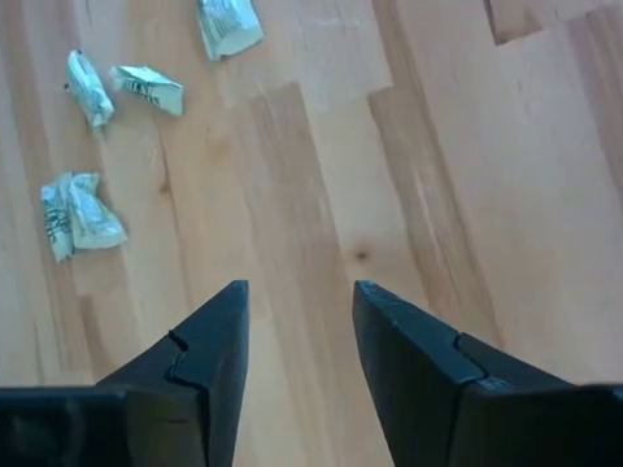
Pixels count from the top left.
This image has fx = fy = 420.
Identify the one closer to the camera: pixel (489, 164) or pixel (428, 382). pixel (428, 382)
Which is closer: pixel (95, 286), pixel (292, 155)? pixel (292, 155)
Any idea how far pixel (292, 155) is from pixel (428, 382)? 0.159 m
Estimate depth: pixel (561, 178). 0.179 m
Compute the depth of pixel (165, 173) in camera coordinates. 0.238 m
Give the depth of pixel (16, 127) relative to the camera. 0.275 m
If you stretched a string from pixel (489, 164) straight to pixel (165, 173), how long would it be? 0.168 m
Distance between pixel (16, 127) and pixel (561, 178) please 0.325 m
